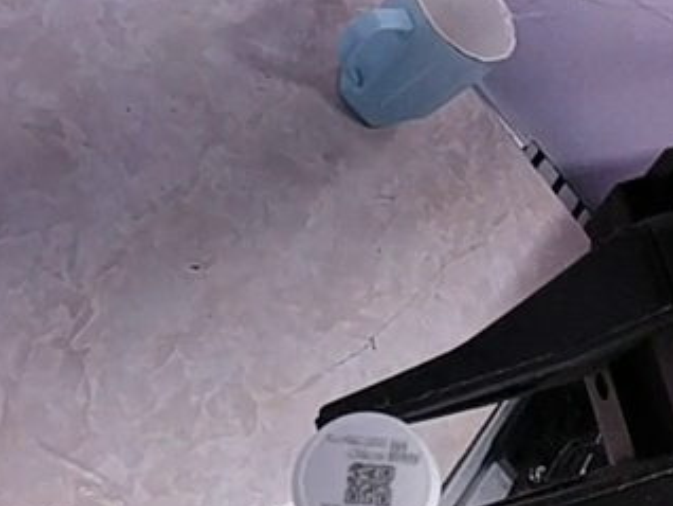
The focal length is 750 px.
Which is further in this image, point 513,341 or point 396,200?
point 396,200

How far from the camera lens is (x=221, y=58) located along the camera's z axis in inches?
18.67

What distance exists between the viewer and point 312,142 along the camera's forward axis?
490 millimetres

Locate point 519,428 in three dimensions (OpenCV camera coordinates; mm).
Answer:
(122, 119, 484)

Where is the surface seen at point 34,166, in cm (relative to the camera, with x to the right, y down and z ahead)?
(-16.2, -4.5, 37.9)

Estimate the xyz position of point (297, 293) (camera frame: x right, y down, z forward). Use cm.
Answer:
(-2.3, 2.4, 44.2)

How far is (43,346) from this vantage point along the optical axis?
0.35 m

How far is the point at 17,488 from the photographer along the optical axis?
1.048ft

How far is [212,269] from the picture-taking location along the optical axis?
41.7 centimetres

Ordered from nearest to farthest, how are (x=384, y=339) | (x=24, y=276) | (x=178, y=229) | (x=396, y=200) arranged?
1. (x=24, y=276)
2. (x=178, y=229)
3. (x=384, y=339)
4. (x=396, y=200)

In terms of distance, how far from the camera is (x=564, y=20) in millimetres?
604

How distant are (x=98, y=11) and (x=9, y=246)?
0.552 ft

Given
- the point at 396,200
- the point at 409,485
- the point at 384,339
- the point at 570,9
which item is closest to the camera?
the point at 409,485

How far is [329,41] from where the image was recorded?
0.53 metres

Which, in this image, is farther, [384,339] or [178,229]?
[384,339]

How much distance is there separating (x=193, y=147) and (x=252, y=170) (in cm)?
4.0

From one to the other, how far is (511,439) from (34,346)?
30.4cm

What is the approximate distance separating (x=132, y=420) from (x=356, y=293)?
0.541 ft

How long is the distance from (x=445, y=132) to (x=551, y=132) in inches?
6.40

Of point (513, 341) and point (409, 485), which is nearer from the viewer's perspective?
point (409, 485)

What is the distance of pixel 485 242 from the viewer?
544 millimetres

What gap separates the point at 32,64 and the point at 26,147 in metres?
0.06

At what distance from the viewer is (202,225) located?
424 mm
